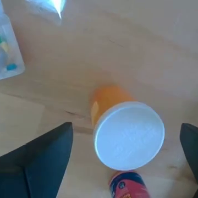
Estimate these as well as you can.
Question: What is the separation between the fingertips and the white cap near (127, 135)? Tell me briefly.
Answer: The gap between the jaw tips and the white cap near (127, 135) is about 0.5 cm.

